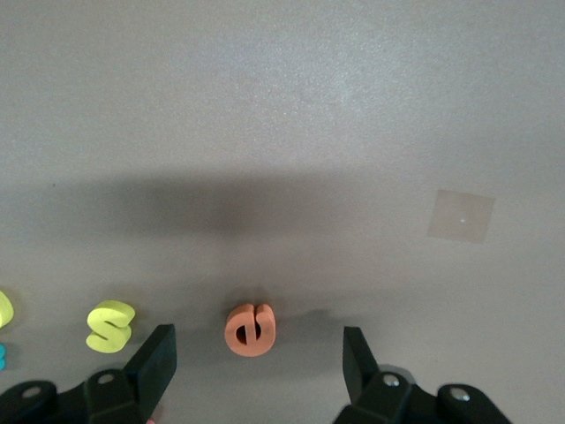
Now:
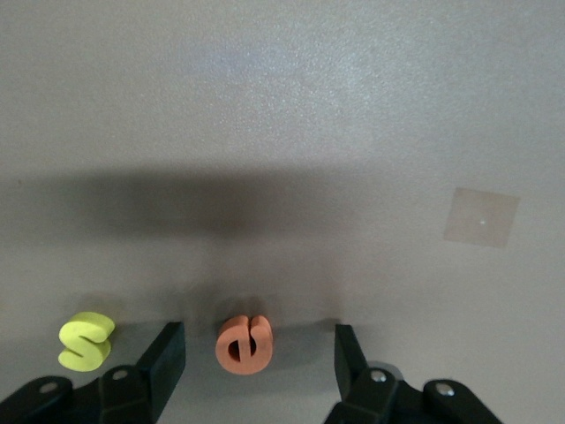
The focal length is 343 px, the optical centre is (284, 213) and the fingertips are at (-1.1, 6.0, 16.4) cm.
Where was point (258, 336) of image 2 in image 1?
[263, 322]
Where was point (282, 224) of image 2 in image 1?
[284, 223]
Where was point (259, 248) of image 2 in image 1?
[263, 244]
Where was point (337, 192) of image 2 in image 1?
[332, 193]
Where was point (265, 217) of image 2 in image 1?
[268, 216]
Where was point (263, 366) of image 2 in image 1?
[267, 349]
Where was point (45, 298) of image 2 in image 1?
[74, 287]
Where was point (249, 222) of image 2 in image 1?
[254, 220]
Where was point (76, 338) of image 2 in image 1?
[102, 323]
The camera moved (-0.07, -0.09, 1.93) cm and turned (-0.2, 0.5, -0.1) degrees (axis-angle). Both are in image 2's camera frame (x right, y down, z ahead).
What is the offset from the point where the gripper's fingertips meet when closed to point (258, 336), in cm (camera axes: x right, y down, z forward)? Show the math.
In image 1: (263, 322)
Lens distortion: small
Without the rotation = (263, 322) rotated by (0.2, -0.5, 0.1) degrees = (260, 321)
Parallax in y = 321 - 336 = -15 px
Pixels from centre = 321 - 213 = 108 px
Depth = (focal length · move down - pixels from centre · move ahead) / parallax = (343 · (-0.09) - 108 · 1.93) / (-15) = (-30.87 - 208.44) / (-15) = -239.31 / (-15) = 16.0 cm
Right of the camera = (x - centre x) · depth / focal length = (258 - 284) · 16.0 / 343 = -1.2 cm
Down from the camera = (y - centre y) · depth / focal length = (336 - 213) · 16.0 / 343 = 5.7 cm
From the fingertips = (right, down, depth) - fingertips = (-1.2, 5.7, 16.0) - (-1.1, 6.0, 16.4) = (-0.1, -0.3, -0.4) cm
Is that point where the fingertips would close? yes
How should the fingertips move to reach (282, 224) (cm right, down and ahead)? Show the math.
In image 1: (284, 223)
Lens distortion: small
Without the rotation = (284, 223) rotated by (0.2, -0.5, 0.1) degrees = (281, 222)
Parallax in y = 222 - 224 = -2 px, too small to triangulate
Depth by eye ≈ 14.8 cm
Right of the camera = (x - centre x) · depth / focal length = (282 - 284) · 14.8 / 343 = -0.1 cm
Down from the camera = (y - centre y) · depth / focal length = (224 - 213) · 14.8 / 343 = 0.5 cm
From the fingertips = (right, down, depth) - fingertips = (-0.1, 0.5, 14.8) - (-1.1, 6.0, 16.4) = (1.0, -5.5, -1.6) cm
Is that point where the fingertips would close? no
